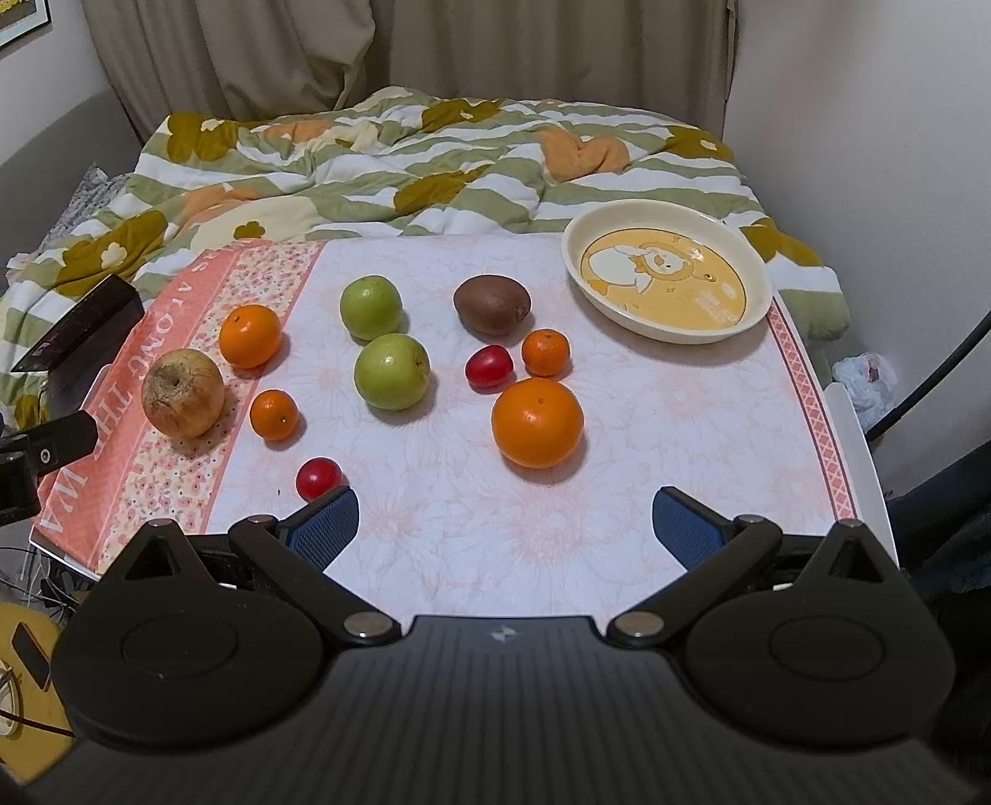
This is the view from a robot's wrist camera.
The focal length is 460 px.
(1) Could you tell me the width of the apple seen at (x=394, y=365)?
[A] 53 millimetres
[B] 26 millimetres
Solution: [A] 53 millimetres
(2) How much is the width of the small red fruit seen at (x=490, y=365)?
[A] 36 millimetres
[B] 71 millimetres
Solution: [A] 36 millimetres
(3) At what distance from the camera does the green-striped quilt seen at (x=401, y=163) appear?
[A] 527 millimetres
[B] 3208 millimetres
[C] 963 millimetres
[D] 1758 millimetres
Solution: [C] 963 millimetres
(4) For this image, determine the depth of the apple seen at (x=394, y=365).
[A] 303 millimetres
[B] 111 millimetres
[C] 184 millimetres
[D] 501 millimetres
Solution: [A] 303 millimetres
